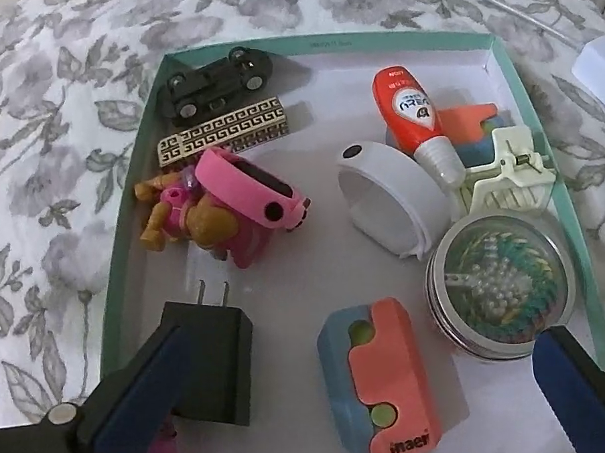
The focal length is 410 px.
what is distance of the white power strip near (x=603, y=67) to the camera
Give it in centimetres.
Around 25.9 centimetres
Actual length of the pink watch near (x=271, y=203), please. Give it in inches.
Around 2.2 inches
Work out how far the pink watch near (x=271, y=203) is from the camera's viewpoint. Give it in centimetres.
Around 17.3 centimetres
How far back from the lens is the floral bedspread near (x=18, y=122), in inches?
Around 9.8 inches
